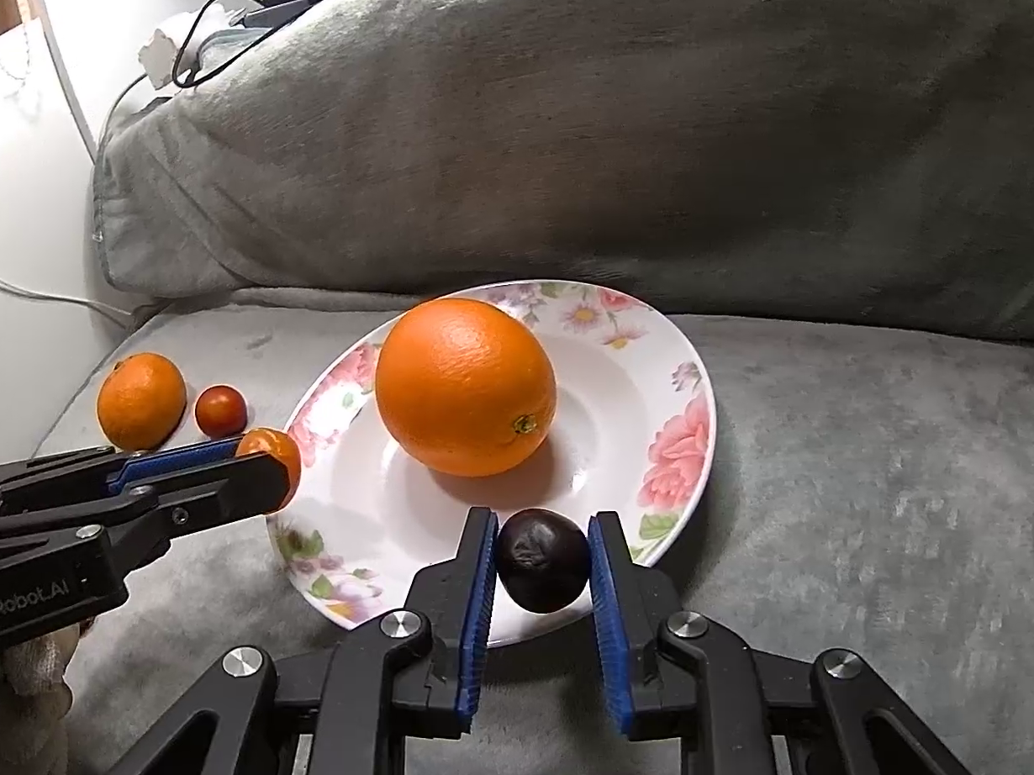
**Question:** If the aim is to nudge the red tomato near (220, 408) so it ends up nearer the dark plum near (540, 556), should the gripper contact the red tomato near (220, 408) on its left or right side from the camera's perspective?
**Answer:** Left

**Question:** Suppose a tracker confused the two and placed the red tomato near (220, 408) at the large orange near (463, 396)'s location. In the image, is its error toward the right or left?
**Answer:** Right

